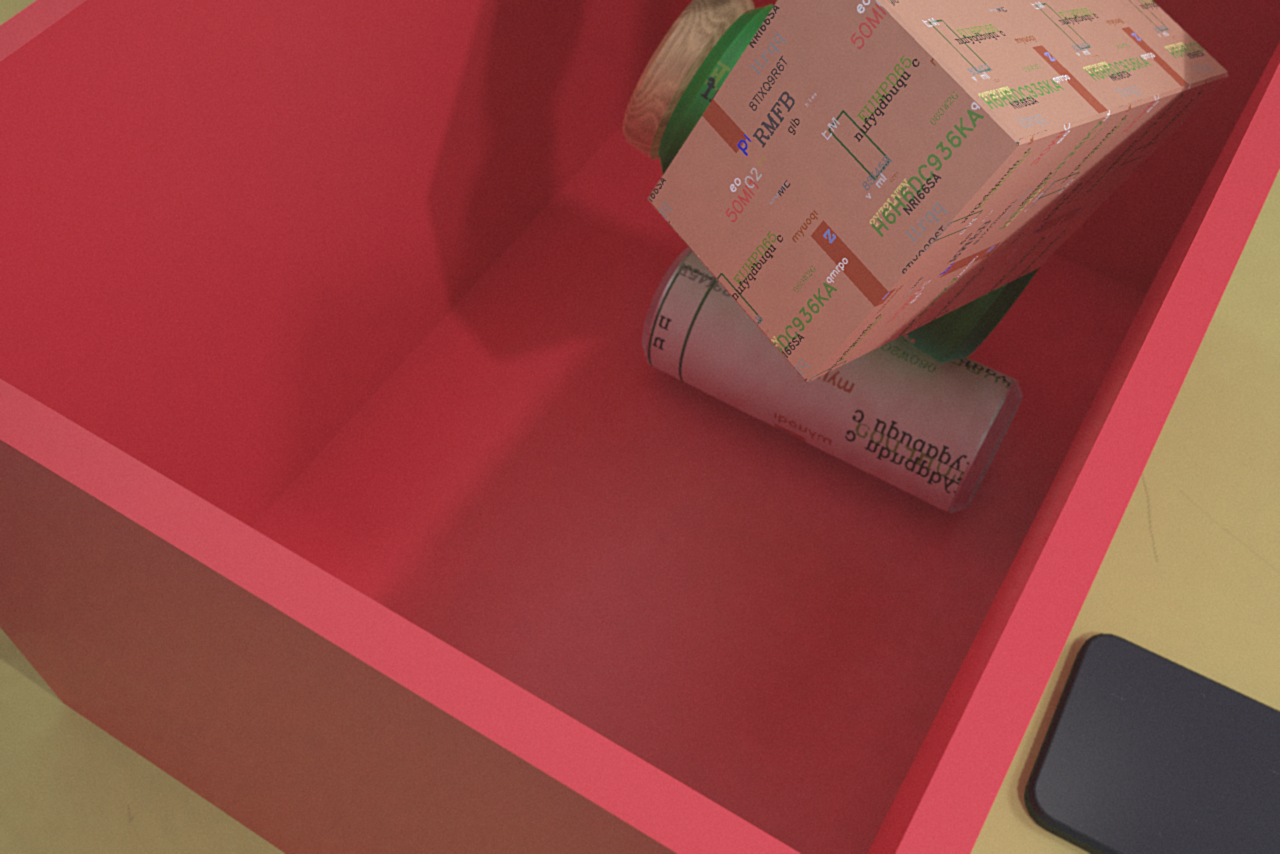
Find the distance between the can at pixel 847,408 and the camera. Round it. About 45 centimetres
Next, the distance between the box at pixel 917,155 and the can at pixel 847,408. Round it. About 19 centimetres
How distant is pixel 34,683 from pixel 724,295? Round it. About 27 centimetres
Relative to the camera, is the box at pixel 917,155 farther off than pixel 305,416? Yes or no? No
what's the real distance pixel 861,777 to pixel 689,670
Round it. About 7 centimetres
